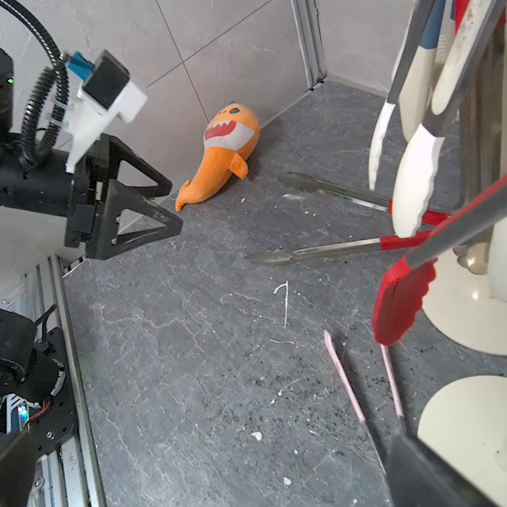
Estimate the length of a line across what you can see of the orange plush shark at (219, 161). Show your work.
Actual span ≈ 8.8 cm
Endpoints: (204, 155), (247, 174)
Apparent span = √((247 - 204)² + (174 - 155)²) = 47 px
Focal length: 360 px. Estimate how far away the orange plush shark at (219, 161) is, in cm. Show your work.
Depth = focal length × actual span / apparent span = 360 × 8.8 / 47 = 67.4 cm
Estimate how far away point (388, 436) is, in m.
0.360
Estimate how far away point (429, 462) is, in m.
0.079
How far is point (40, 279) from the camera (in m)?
0.767
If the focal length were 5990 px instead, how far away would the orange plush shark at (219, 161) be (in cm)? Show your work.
Depth = focal length × actual span / apparent span = 5990 × 8.8 / 47 = 1121.5 cm
